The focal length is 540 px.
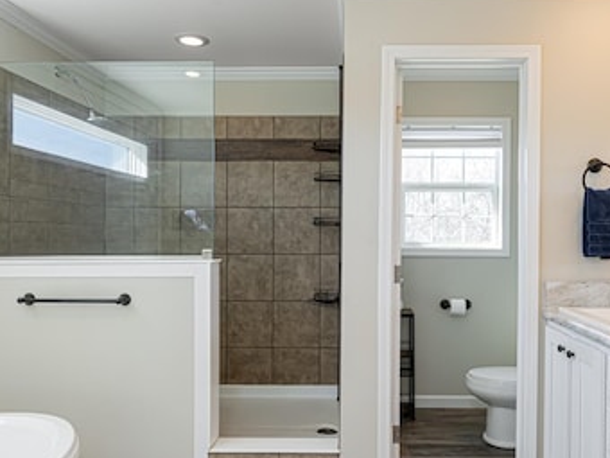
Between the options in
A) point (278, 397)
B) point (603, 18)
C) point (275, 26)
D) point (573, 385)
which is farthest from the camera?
point (278, 397)

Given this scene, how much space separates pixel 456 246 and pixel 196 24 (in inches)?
87.3

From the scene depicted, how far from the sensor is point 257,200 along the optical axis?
4.13 m

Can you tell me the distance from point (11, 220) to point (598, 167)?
295 centimetres

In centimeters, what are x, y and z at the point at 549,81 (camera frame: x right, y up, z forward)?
(118, 70, 251)

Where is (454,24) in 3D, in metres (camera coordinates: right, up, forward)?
(0.73, 0.97, 2.60)

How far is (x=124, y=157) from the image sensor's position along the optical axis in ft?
10.0

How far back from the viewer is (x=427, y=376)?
3857 mm

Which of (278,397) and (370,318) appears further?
(278,397)

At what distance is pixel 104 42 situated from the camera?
3.64 meters

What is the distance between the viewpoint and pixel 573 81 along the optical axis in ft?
8.18

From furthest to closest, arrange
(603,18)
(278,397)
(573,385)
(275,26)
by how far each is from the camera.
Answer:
(278,397) → (275,26) → (603,18) → (573,385)

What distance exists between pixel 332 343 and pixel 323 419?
1.99 ft

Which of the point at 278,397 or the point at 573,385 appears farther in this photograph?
the point at 278,397

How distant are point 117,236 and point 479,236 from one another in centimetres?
245

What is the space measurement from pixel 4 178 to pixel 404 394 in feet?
9.17

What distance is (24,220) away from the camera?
3058 millimetres

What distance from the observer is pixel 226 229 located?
4174 mm

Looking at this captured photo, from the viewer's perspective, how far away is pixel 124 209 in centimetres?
299

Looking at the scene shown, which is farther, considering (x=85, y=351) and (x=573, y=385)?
(x=85, y=351)

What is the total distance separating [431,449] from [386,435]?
2.51ft

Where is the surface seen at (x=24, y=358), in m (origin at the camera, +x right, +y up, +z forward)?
(-1.37, -0.66, 2.89)

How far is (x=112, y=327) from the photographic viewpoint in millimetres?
2833
